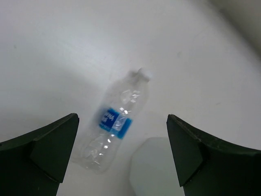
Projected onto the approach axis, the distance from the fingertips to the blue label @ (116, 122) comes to 3.0 inches.
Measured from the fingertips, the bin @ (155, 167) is 12.4 inches away.
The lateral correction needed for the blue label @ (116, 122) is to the left.
